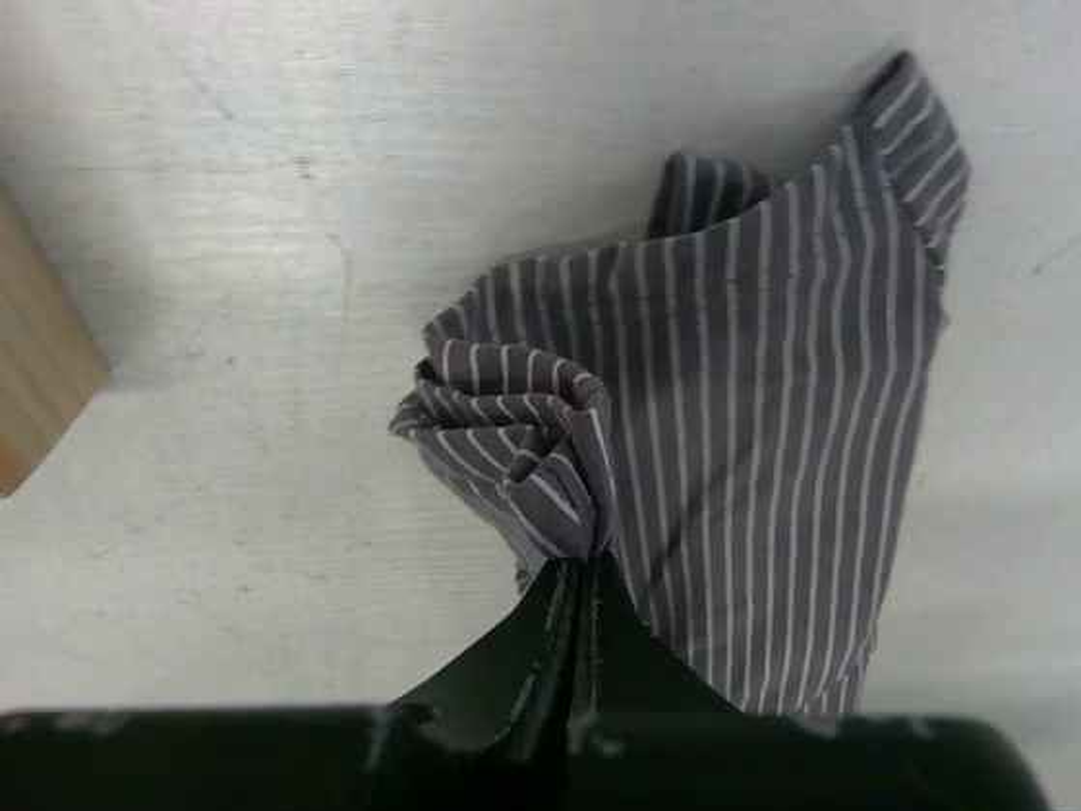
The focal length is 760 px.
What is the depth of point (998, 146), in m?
0.170
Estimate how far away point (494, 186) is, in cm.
16.5
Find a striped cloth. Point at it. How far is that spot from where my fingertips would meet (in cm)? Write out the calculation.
Where the fingertips would meet: pixel (589, 561), depth: about 14.9 cm
Striped cloth: pixel (689, 401), depth: about 19.8 cm
Ahead = object depth - fingertip depth = 19.8 - 14.9 = 4.9 cm
Right of the fingertips: about 2.4 cm
Down from the fingertips: about -3.6 cm
Total distance = sqrt(ahead^2 + right^2 + down^2) = sqrt(4.9^2 + 2.4^2 + (-3.6)^2) = 6.5 cm
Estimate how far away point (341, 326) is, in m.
0.182
